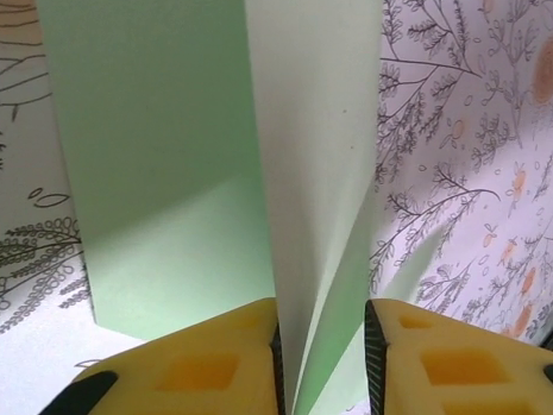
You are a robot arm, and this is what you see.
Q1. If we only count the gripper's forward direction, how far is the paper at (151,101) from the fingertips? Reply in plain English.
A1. The paper at (151,101) is 2.6 cm ahead.

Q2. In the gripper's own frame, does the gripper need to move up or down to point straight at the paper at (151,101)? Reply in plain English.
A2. Go up.

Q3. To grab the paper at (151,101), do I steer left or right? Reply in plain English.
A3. Should be left.

